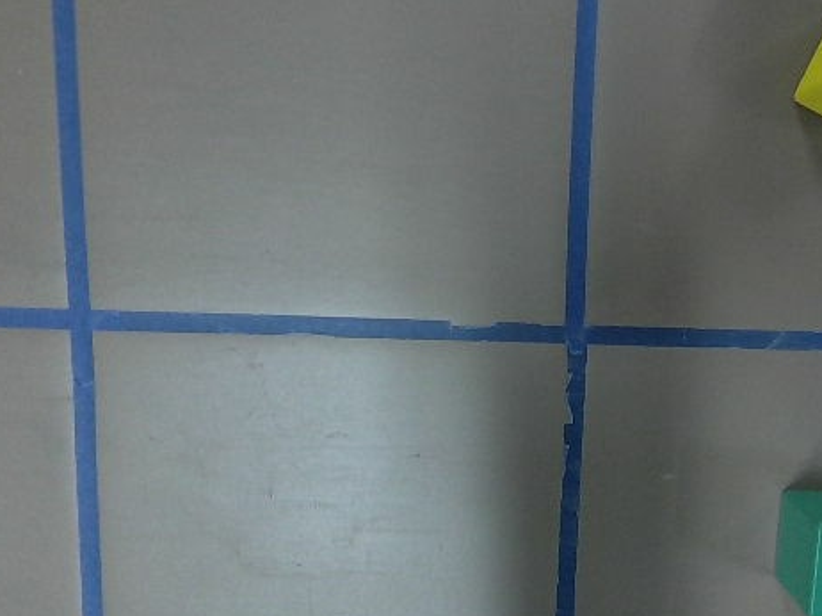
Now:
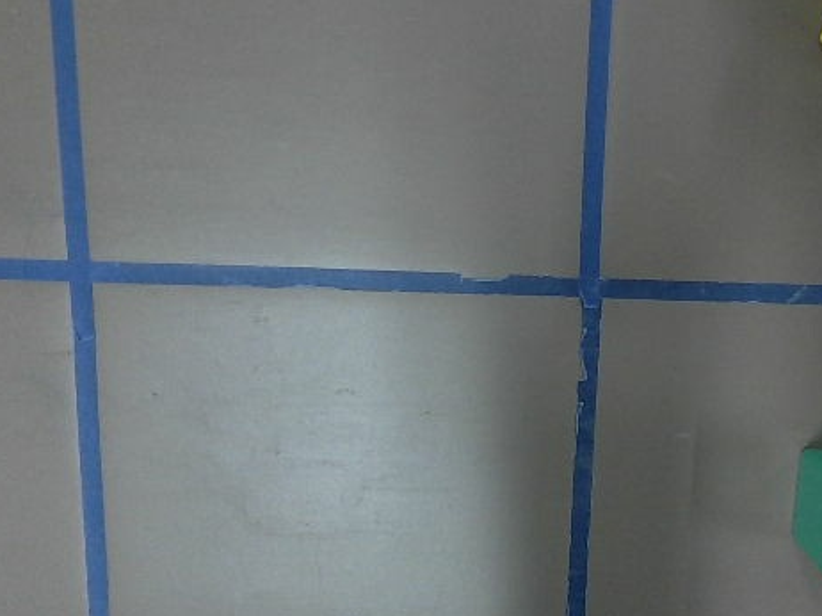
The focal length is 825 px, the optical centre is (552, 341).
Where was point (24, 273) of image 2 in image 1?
[26, 321]
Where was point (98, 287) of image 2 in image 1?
[98, 335]
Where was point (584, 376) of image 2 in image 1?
[570, 419]
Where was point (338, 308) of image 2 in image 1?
[331, 355]
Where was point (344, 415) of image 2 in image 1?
[336, 459]
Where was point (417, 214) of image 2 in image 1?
[408, 264]
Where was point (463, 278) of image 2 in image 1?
[452, 325]
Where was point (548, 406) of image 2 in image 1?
[535, 449]
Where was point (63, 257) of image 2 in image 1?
[63, 305]
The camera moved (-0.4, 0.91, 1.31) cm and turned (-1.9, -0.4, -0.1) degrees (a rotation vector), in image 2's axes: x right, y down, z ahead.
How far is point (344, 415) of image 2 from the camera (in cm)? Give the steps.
In image 1: (336, 459)
Lens distortion: small
Without the rotation = (336, 459) rotated by (1.9, 0.4, 0.1) degrees = (343, 431)
Shift in y = 431 - 415 = 16 px
Pixels from centre = 431 - 341 = 90 px
Depth = (focal length * move down - pixels from centre * move ahead) / shift = (825 * 0.91 - 90 * 1.31) / 16 = (750.75 - 117.9) / 16 = 632.85 / 16 = 39.6 cm
